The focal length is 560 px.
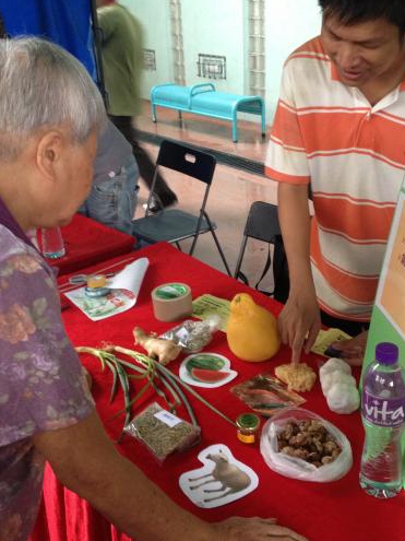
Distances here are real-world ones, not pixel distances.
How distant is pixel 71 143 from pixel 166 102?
7200 mm

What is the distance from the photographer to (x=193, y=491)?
1025mm

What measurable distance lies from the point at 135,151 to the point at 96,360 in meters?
3.49

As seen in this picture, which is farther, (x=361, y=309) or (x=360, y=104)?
(x=361, y=309)

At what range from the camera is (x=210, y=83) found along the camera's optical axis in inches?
307

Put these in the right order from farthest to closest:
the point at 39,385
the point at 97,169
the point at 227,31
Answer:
the point at 227,31
the point at 97,169
the point at 39,385

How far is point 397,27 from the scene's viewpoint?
117cm

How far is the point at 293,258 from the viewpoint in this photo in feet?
5.09

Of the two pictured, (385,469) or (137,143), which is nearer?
(385,469)

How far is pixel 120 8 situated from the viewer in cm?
463

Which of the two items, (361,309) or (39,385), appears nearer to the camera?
(39,385)

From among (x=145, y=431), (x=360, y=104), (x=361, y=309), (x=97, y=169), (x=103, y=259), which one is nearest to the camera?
(x=145, y=431)

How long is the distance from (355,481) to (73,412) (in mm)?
572

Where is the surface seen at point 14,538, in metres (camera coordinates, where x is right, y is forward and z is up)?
(-0.33, 0.97, -0.46)

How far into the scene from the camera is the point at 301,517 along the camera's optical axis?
0.96 meters

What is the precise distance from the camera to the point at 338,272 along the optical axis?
1669 mm

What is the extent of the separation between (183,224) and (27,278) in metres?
2.66

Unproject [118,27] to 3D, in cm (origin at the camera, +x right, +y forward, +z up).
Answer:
(-68, 464, 198)

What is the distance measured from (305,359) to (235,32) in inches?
273

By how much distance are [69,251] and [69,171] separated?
1278 millimetres

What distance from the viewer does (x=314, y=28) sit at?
21.2 feet

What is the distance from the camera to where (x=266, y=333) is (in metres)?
1.36

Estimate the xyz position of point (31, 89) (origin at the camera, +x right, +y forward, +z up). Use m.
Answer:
(-0.23, 0.76, 0.24)
